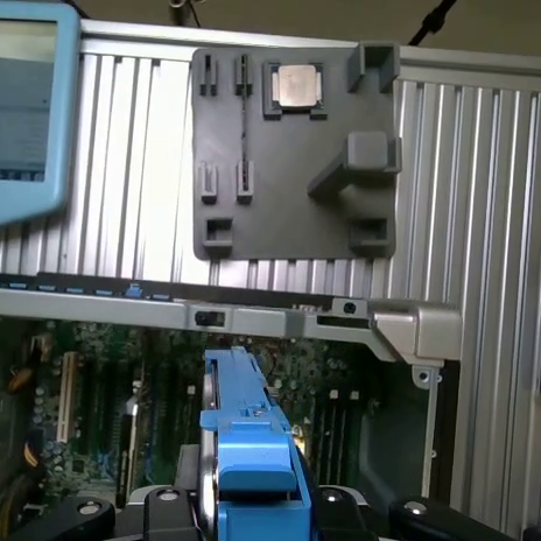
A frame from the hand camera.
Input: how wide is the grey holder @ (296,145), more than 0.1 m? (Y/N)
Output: Y
